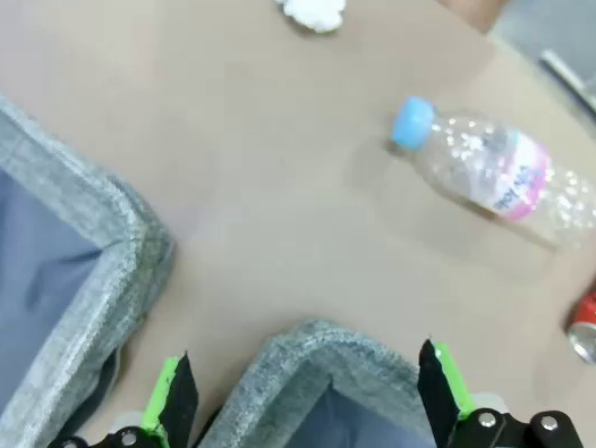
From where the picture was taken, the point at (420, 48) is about 11.7 in away.
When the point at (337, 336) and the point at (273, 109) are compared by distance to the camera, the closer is the point at (337, 336).
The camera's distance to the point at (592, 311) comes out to 9.8 in.
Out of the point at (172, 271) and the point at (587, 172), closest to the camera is the point at (172, 271).
